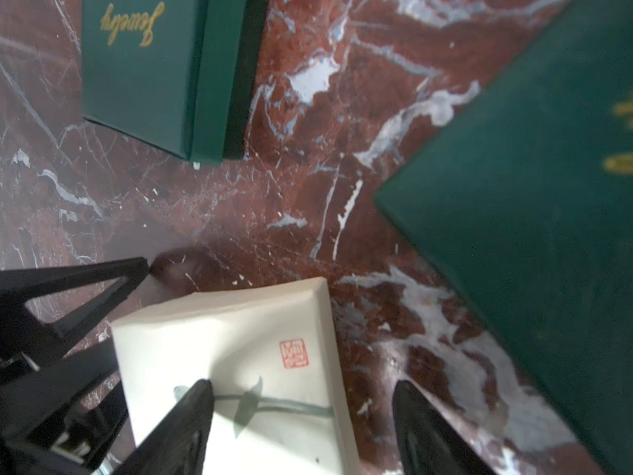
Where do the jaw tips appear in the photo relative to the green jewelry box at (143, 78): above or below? below
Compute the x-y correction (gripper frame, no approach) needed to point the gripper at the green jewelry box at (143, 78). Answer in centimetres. left: 6.5 centimetres; up: 9.4 centimetres
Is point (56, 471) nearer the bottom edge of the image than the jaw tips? yes
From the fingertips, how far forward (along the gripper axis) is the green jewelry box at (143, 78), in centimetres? 6.2 centimetres
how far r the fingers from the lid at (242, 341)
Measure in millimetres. 27 millimetres
